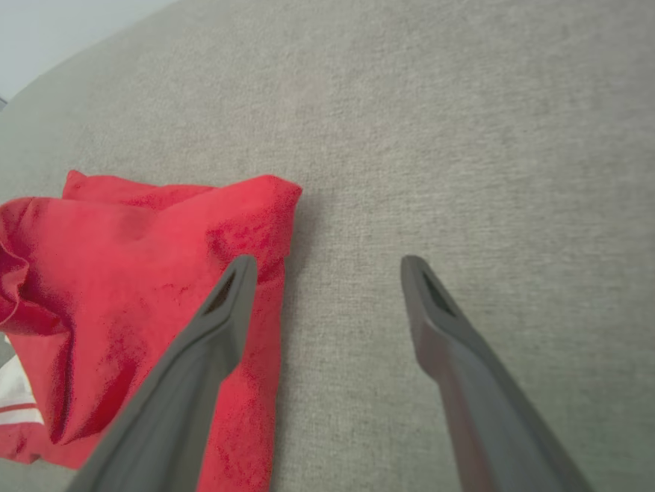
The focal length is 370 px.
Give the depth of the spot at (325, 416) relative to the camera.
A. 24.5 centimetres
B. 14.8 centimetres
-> B
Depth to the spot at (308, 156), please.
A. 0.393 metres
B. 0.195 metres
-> B
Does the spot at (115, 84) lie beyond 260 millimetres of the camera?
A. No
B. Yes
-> B
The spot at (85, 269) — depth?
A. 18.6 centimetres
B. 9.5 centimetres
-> A
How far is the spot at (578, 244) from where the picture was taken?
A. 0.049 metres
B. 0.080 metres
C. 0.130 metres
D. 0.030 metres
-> C
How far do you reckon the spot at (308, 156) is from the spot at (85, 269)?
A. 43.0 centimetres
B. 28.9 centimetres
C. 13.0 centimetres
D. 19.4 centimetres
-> C
